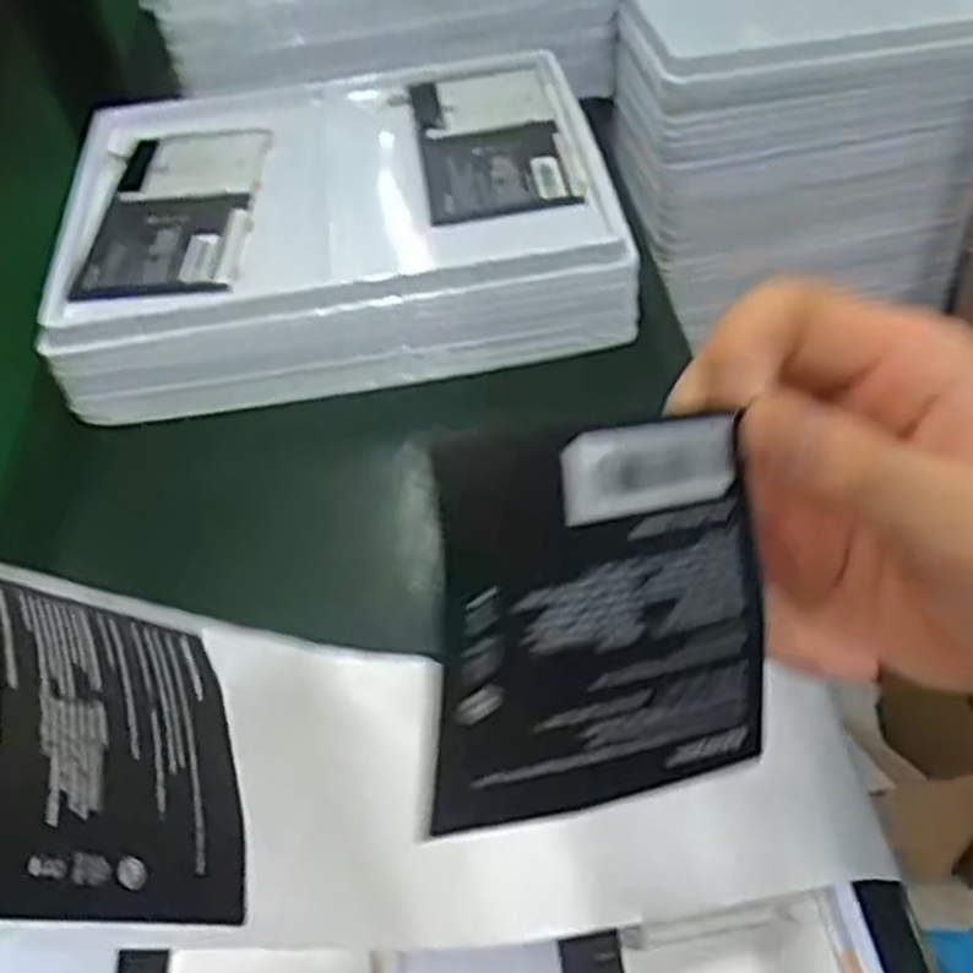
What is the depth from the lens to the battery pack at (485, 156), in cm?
61.7
